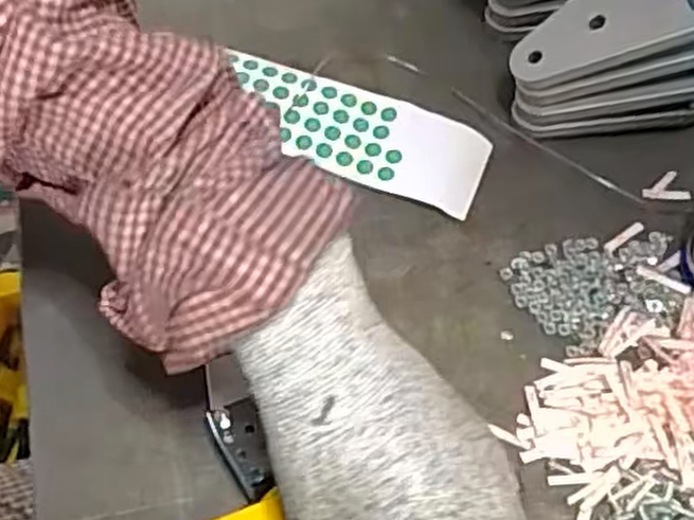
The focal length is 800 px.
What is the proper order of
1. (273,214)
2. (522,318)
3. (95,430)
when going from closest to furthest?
(273,214) → (95,430) → (522,318)

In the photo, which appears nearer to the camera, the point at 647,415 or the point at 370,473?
the point at 370,473

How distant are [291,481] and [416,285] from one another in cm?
18.2

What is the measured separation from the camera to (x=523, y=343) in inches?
16.69

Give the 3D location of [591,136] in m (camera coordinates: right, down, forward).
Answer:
(0.147, -0.074, 0.488)

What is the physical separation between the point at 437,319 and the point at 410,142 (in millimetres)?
112

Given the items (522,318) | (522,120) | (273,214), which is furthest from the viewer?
(522,120)

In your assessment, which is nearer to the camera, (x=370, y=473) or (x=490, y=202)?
(x=370, y=473)

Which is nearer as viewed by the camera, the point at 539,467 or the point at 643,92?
the point at 539,467

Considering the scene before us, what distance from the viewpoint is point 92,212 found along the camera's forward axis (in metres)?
0.258

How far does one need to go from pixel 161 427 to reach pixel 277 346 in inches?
5.69

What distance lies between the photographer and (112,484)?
0.373 m

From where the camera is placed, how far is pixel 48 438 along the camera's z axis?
0.378 metres

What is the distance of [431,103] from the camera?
19.30 inches

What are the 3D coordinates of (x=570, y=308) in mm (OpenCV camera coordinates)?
(120, 26, 434)

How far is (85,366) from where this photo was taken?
0.396 meters

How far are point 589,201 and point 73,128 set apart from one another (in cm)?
30.5

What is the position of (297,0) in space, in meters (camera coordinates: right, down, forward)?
(-0.033, -0.171, 0.526)

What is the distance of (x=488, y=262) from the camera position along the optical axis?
447 millimetres

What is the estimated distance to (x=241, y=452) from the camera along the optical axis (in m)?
0.359

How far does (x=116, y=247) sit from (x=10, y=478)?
0.404m

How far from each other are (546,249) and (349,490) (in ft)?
0.754

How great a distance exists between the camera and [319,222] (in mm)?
264
